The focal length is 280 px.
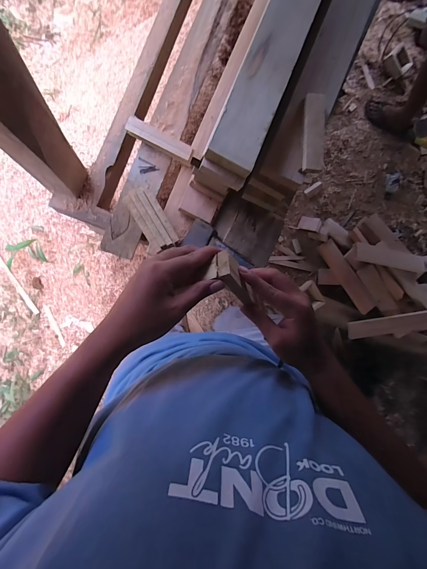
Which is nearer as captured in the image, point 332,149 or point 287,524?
point 287,524

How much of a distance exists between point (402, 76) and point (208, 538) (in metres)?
2.005

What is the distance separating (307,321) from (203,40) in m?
0.711

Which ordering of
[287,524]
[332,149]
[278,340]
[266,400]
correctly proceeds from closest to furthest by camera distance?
[287,524], [266,400], [278,340], [332,149]

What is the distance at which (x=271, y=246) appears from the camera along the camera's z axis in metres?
0.671

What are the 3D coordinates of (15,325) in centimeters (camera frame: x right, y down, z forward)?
(-102.4, 21.3, 147.6)

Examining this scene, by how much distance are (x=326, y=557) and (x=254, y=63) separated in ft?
1.949

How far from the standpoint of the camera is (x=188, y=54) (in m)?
0.670

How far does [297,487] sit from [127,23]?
6.847 feet

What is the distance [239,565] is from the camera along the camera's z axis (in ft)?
0.552

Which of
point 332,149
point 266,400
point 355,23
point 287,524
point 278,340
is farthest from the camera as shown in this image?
point 332,149

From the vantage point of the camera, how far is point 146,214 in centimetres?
62.6

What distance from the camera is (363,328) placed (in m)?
1.394

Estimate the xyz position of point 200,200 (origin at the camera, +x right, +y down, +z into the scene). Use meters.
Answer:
(-0.029, -0.190, 0.644)

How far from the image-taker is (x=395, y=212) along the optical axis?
4.912ft

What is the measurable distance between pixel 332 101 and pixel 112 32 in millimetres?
1696

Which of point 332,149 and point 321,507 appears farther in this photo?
point 332,149

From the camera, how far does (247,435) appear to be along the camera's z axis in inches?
10.36

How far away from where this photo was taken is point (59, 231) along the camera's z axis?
1355 millimetres

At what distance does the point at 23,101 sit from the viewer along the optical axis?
352 millimetres

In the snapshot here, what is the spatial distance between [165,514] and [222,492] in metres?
0.043

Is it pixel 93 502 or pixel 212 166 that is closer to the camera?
pixel 93 502

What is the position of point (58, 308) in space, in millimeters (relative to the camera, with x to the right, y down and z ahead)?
(-810, 127, 1485)
